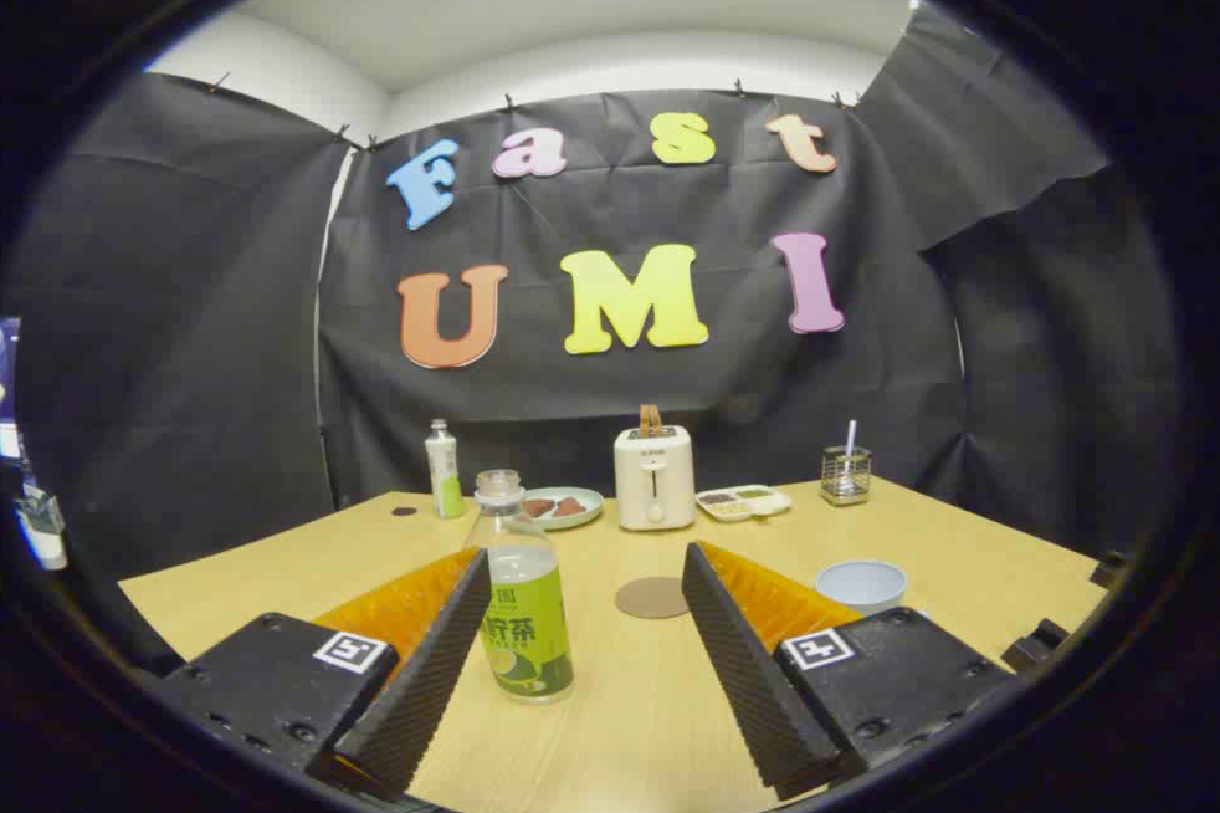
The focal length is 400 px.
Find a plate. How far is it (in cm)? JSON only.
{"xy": [593, 510], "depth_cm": 64.5}
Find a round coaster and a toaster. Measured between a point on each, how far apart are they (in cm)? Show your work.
Round coaster: at (650, 598), depth ≈ 35.9 cm
Toaster: at (654, 479), depth ≈ 57.5 cm
Gap in the image plane ≈ 10.2 cm
Depth gap = 57.5 - 35.9 = 21.6 cm
Distance = √(gap in the image plane² + depth gap²) = √(10.2² + 21.6²) = 23.9 cm
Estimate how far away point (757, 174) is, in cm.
88.6
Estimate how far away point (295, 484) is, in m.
0.784
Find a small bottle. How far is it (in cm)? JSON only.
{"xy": [444, 471], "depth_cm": 68.4}
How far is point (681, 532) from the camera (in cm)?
56.0
